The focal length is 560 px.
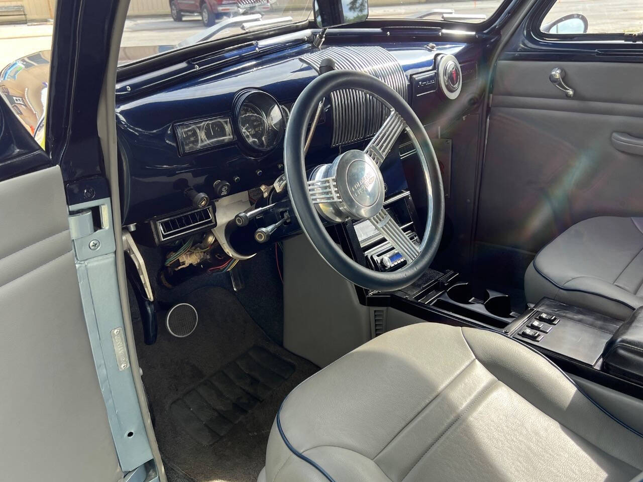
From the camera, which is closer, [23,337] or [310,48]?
[23,337]

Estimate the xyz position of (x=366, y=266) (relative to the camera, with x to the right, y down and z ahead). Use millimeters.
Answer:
(136, 77, 1680)

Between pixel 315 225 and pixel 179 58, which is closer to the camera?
pixel 315 225

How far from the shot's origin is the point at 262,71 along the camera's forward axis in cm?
160

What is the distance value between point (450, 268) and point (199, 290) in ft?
3.57

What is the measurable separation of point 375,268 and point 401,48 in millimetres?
869

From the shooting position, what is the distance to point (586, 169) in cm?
218

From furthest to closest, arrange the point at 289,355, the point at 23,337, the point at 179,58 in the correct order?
the point at 289,355, the point at 179,58, the point at 23,337

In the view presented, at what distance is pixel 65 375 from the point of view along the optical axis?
3.25 ft

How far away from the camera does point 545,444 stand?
1003 mm

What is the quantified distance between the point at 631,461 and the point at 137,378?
95 cm

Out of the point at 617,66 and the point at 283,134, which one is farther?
the point at 617,66

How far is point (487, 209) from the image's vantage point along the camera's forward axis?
8.07ft

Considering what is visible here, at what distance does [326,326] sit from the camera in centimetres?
192

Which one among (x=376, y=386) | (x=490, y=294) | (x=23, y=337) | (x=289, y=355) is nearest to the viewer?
(x=23, y=337)

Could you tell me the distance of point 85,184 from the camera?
0.96m

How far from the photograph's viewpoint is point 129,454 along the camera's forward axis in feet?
3.91

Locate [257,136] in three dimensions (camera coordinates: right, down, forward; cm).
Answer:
(-17, -28, 149)

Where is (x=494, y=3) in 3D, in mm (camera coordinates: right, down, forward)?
(696, -957, 2268)

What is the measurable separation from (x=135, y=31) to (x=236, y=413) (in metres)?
1.22

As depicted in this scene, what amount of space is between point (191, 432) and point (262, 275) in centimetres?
66

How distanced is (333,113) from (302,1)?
1.38 ft

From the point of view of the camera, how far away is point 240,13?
1616 mm
